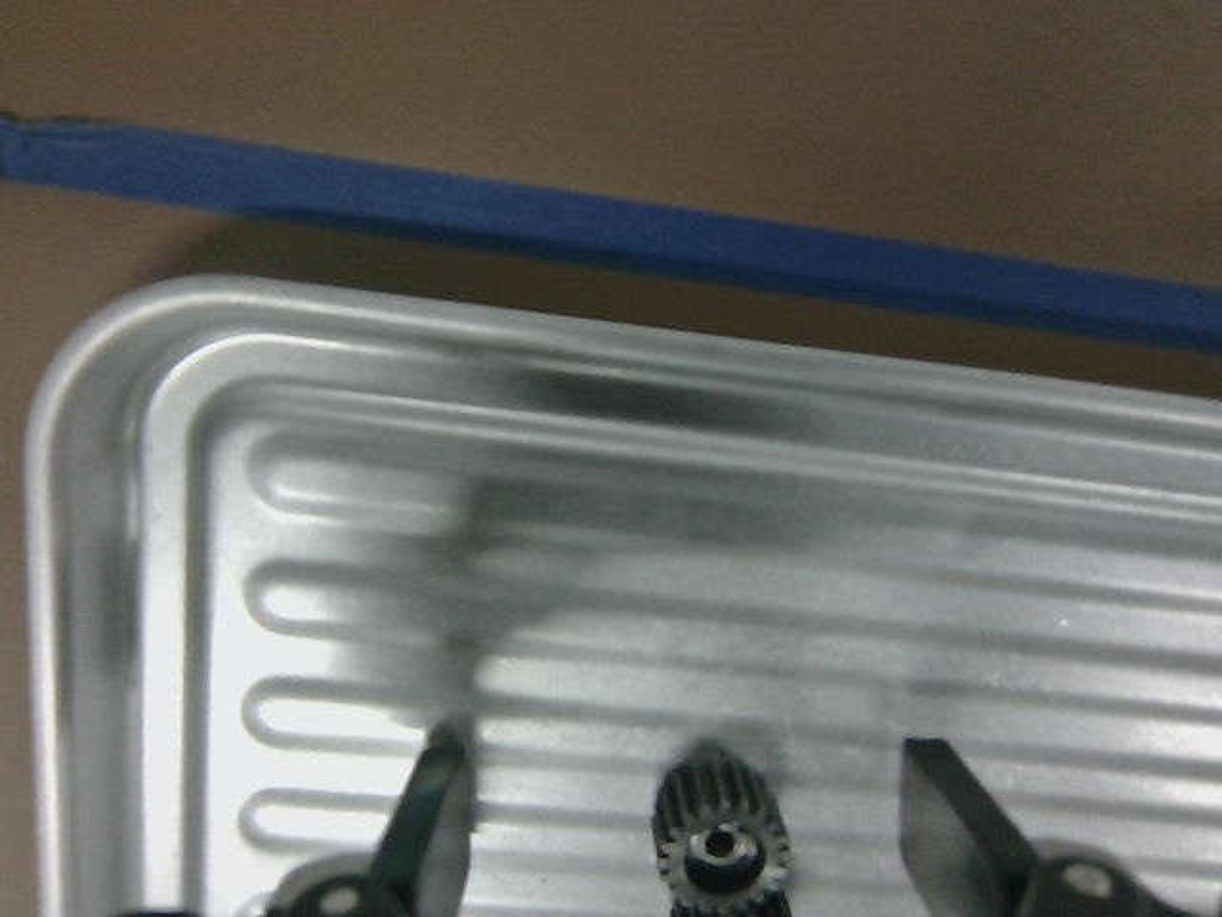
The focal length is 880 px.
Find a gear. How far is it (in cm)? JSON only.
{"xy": [718, 830], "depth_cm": 14.6}
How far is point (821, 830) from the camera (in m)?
0.155
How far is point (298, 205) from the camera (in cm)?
13.1
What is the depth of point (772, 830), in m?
0.143
